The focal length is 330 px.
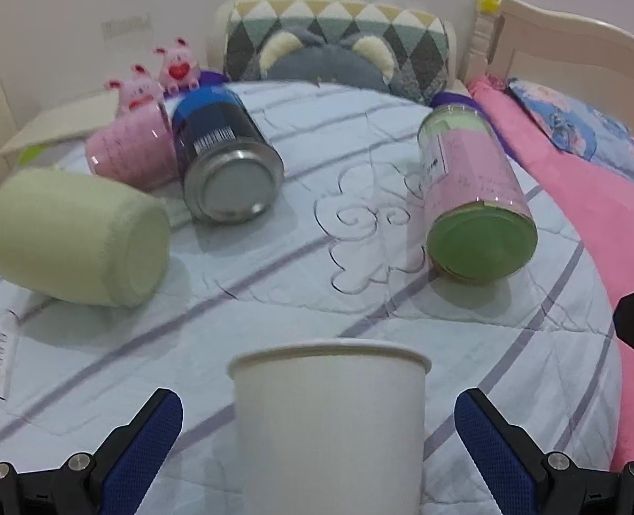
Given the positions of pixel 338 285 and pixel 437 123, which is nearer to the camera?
pixel 338 285

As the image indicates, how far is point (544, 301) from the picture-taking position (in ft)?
0.59

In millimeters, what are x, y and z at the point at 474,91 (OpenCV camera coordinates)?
(519, -574, 916)

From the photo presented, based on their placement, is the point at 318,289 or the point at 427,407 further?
the point at 318,289

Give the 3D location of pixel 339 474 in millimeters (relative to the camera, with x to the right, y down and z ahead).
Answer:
(6, 58, 75)

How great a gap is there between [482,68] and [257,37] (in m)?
0.75

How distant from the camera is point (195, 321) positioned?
0.541 ft

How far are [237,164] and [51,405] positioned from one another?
17.3 cm

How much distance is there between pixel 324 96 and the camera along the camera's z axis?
0.36m

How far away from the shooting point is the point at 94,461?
58 millimetres

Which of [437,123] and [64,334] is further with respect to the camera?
[437,123]

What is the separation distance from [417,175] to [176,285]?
0.20 metres

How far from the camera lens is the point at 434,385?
5.70 inches

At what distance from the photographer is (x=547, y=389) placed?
0.14m

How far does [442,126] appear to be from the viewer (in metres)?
0.22

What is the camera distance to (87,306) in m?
0.16

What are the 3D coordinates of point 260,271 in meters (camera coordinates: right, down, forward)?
(-0.033, 0.008, 0.190)

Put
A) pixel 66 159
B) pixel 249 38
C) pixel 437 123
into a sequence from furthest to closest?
pixel 249 38 > pixel 66 159 > pixel 437 123

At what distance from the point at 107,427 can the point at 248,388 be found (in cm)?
9.4

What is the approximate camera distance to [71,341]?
147mm

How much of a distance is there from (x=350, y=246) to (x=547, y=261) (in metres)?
0.15

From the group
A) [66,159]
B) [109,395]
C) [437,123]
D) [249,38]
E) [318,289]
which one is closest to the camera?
[109,395]

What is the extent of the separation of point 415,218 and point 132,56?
1411 mm
